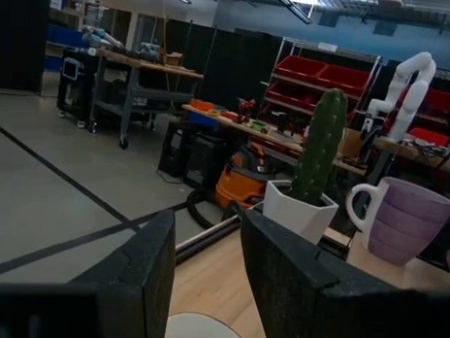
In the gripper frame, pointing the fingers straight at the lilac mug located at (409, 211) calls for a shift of 0.282 m right and 0.131 m down.
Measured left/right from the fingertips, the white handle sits 0.250 m right.
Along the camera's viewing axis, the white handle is 0.447 m out.
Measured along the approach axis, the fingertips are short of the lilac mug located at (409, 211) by 0.268 m.
